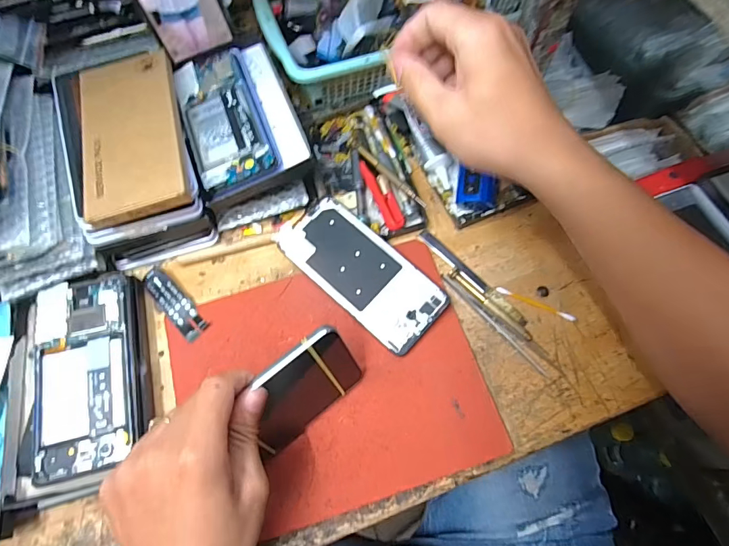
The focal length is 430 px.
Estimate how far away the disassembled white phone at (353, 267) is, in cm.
39.1
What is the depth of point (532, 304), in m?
0.392
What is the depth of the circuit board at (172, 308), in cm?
40.2
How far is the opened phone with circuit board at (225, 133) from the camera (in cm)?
40.7
